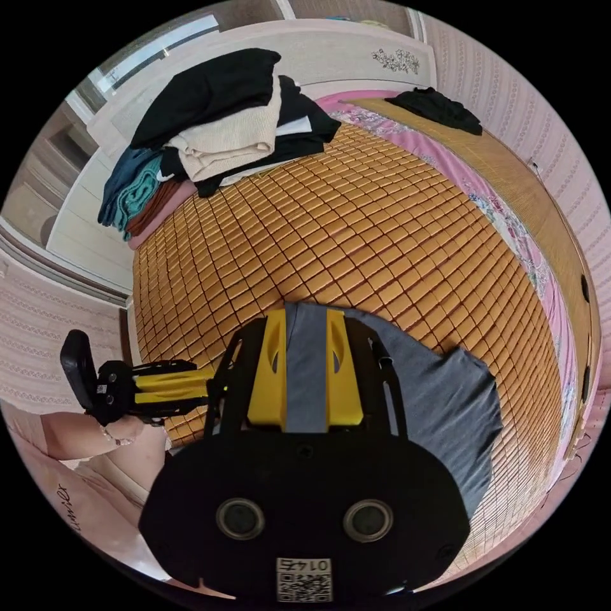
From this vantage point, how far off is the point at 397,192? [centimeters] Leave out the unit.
26
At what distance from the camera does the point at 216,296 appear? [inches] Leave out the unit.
11
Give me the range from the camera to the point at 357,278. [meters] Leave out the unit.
0.24
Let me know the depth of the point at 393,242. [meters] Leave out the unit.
0.24
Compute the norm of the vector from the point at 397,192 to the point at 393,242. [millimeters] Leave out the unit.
123
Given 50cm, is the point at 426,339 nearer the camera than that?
yes
